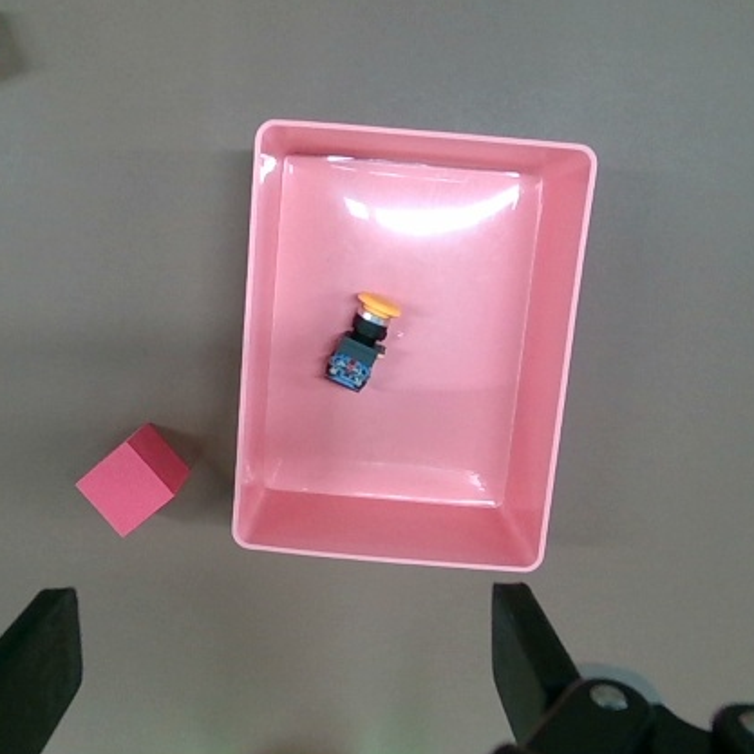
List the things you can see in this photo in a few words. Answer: Pink bin, yellow-topped push button, pink block, black gripper fingers.
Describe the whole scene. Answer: A pink rectangular bin sits on a plain grey surface, with a yellow-topped push-button switch lying inside it. A darker pink block rests to the left of the bin. Two black gripper fingers reach in from the bottom corners of the view.
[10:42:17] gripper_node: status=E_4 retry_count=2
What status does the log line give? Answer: The log line gives the status as E_4.
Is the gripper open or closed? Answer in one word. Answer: Open
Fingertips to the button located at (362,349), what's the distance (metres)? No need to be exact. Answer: 0.42
